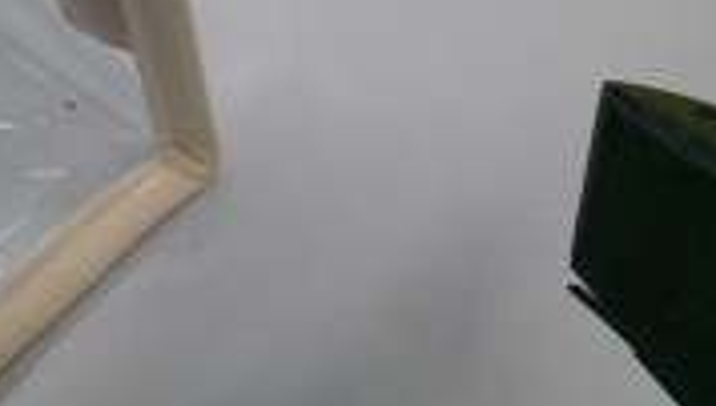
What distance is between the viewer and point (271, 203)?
0.521 ft

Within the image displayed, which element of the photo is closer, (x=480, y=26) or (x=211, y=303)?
(x=211, y=303)

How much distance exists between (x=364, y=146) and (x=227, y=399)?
0.057m

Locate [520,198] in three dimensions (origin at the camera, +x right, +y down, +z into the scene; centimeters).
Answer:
(2.8, -0.1, 16.5)

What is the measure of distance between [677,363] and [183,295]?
0.079 meters

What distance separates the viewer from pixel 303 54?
0.183 meters

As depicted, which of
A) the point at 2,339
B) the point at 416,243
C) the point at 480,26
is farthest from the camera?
the point at 480,26

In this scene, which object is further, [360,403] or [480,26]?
[480,26]

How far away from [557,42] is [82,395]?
4.74 inches

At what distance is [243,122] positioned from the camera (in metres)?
0.170

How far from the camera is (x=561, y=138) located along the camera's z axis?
175 millimetres

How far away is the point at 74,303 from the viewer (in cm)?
14.2

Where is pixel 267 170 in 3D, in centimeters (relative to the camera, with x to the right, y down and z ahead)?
(-1.7, -0.6, 16.3)

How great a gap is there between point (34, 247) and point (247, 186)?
0.040m

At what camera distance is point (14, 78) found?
0.172m

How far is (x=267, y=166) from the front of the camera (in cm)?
16.4

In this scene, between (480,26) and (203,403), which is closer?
(203,403)

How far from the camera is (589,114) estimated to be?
0.179m

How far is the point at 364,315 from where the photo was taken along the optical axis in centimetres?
14.7

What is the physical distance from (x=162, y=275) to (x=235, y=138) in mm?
34

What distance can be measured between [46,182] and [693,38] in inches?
5.37

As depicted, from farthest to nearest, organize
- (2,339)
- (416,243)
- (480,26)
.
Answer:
(480,26) → (416,243) → (2,339)

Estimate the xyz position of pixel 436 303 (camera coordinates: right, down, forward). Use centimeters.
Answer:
(1.2, 1.6, 15.0)
